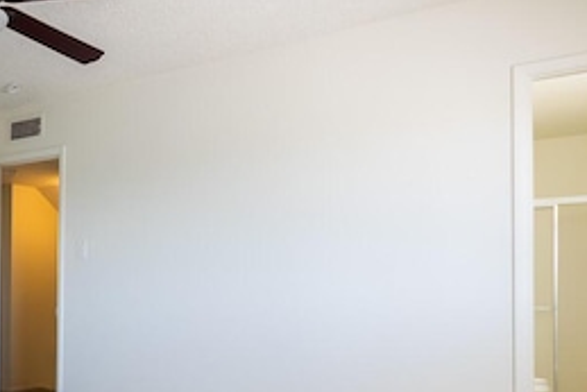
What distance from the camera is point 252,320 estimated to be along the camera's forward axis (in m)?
3.60

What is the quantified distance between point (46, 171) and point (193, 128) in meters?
2.43

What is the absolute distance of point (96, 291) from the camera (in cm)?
410

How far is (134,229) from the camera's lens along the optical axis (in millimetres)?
4013

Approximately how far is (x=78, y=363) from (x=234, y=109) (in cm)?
205

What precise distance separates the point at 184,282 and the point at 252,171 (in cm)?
81

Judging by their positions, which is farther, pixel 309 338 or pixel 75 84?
pixel 75 84

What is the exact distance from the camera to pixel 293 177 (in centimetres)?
360

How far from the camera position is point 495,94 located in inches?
128

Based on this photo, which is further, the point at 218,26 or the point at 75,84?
the point at 75,84

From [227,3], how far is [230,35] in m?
0.38

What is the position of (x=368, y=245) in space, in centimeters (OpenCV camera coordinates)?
(34, 27, 339)

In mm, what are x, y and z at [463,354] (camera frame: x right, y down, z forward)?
(754, 760, 3145)

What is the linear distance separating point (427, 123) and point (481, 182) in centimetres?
39

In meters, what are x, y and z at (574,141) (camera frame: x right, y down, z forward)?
(2.21, -0.40, 6.01)

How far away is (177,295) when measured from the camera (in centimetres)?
382

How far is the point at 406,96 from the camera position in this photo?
341 centimetres

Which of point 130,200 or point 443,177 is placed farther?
point 130,200

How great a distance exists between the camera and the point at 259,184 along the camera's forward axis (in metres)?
3.67

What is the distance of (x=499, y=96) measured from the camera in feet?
10.6

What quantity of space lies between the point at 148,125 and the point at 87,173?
0.60 meters
